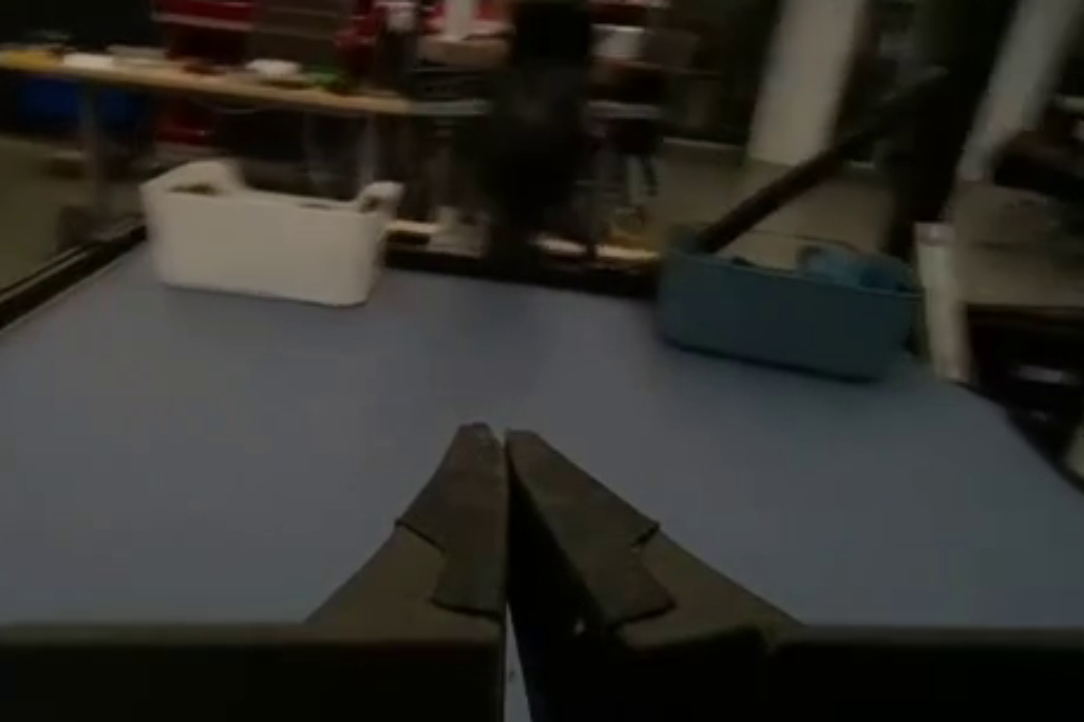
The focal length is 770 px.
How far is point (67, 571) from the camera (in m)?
0.33
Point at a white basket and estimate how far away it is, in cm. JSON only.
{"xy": [241, 238], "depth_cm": 62.4}
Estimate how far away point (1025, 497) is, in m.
0.46
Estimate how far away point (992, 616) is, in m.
0.36
